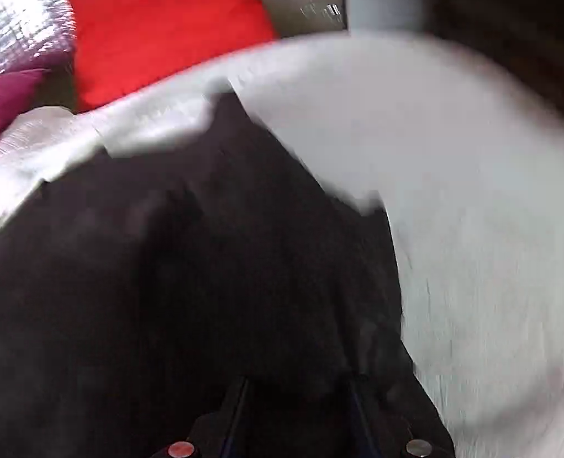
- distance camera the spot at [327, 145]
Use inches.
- Its depth is about 10.3 in.
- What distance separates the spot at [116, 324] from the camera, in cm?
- I'd estimate 12.1 cm.
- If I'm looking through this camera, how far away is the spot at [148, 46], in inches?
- About 20.0 in.
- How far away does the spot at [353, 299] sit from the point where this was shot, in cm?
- About 12.8 cm.
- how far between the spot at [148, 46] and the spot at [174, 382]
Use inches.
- About 23.3 in apart.
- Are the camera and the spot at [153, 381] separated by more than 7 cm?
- yes
